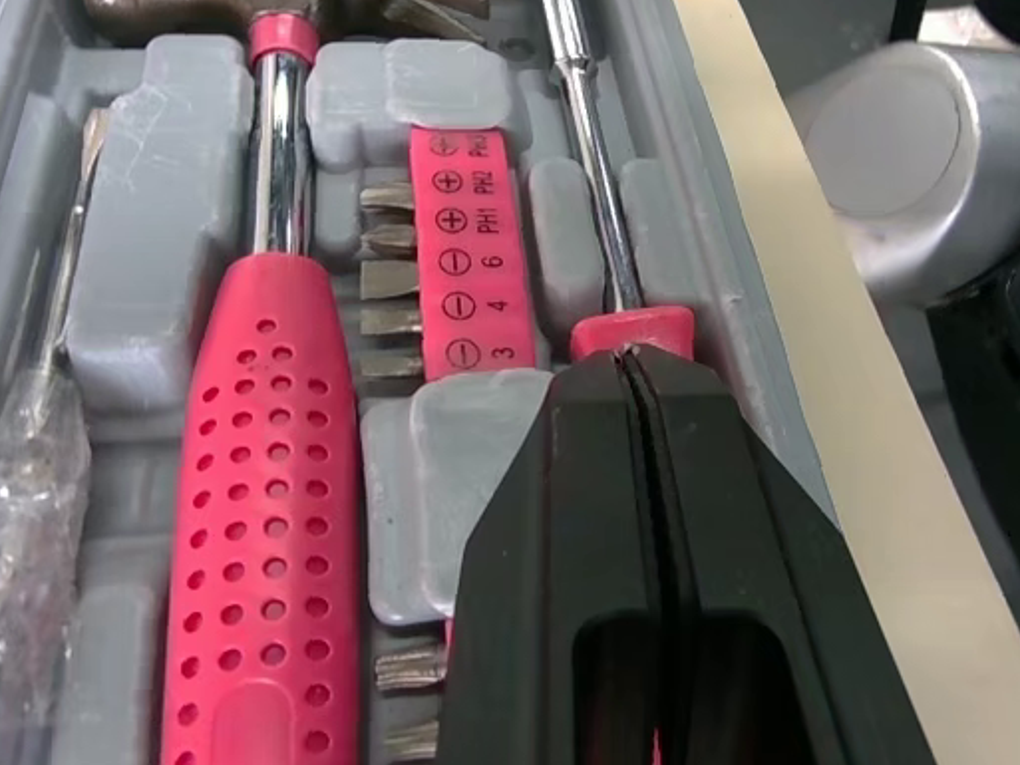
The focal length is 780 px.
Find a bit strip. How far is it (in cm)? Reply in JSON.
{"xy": [456, 251], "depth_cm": 12.1}
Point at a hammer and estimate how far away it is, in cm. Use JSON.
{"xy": [257, 450], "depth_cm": 9.9}
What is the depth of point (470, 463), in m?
0.101
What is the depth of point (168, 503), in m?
0.105
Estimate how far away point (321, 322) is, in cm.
11.0
